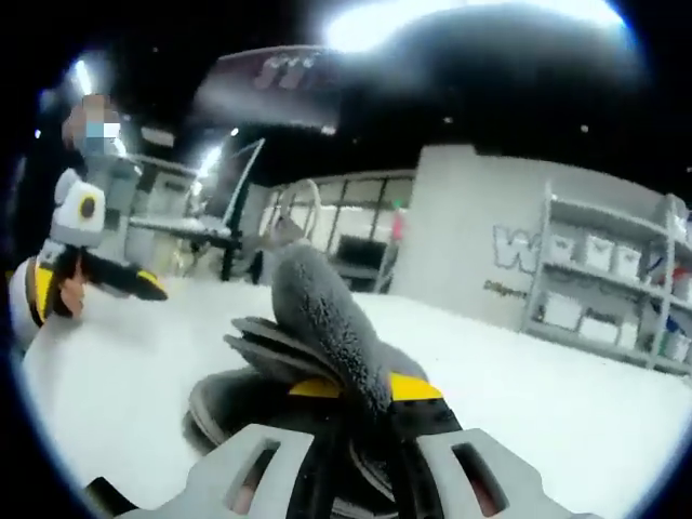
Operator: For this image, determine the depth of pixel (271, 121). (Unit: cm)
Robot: Roughly 48.9 cm
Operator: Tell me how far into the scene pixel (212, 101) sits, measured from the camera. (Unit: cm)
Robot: Roughly 48.7 cm
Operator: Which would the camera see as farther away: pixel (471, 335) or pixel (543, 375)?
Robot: Pixel (471, 335)
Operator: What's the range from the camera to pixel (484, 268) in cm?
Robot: Roughly 237.4 cm
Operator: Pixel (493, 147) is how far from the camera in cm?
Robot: Roughly 229.3 cm
